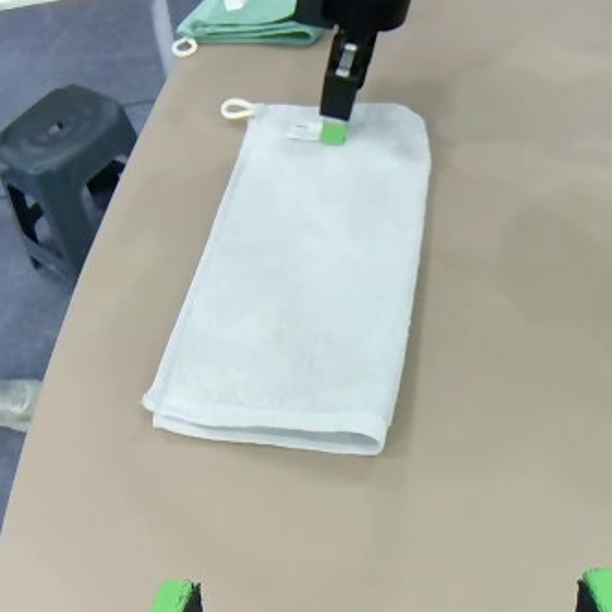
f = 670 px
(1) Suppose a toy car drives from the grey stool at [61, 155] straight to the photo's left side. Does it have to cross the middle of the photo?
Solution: no
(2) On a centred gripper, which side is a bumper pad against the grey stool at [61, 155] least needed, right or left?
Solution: right
